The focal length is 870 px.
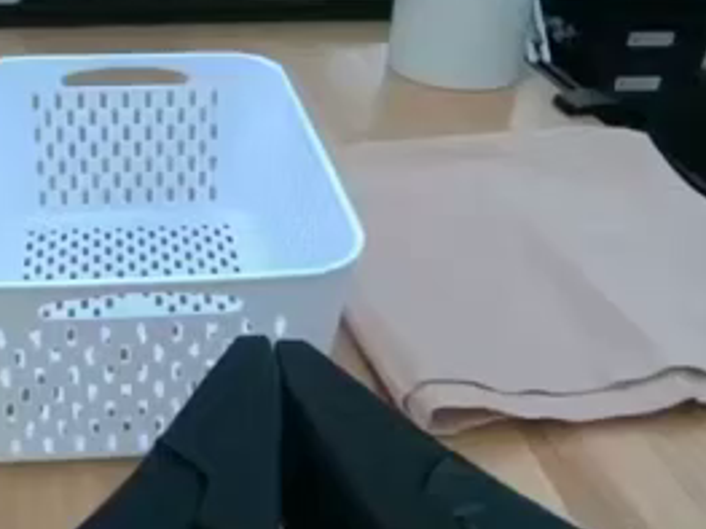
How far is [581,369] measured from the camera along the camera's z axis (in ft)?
1.207

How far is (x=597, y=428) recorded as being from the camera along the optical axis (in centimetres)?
34.5

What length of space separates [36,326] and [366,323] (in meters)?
0.155

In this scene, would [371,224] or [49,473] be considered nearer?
[49,473]

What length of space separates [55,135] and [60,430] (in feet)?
0.585

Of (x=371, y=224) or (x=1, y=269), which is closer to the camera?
(x=1, y=269)

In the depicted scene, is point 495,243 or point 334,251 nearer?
point 334,251

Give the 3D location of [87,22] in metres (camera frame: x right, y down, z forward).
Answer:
(-0.213, -0.194, 0.667)

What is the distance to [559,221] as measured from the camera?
18.36 inches

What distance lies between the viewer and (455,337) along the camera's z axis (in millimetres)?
373

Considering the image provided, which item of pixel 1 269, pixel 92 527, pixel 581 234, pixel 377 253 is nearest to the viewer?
pixel 92 527

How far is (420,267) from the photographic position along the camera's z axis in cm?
41.8

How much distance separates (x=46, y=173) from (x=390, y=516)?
38.6cm

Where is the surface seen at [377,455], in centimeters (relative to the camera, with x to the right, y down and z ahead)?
(0.2, 1.6, 7.7)

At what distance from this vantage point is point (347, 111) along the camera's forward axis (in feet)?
1.885

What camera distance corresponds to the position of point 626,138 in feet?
1.829

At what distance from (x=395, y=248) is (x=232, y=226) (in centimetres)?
8.0

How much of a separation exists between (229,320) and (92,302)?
43 millimetres

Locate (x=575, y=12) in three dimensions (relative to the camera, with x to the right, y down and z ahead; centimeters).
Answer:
(18.6, -21.6, 77.5)

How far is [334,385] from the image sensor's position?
0.093 m

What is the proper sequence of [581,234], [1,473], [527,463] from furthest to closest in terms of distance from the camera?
[581,234] → [527,463] → [1,473]

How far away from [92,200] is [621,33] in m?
0.545

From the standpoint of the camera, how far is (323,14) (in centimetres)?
72.8
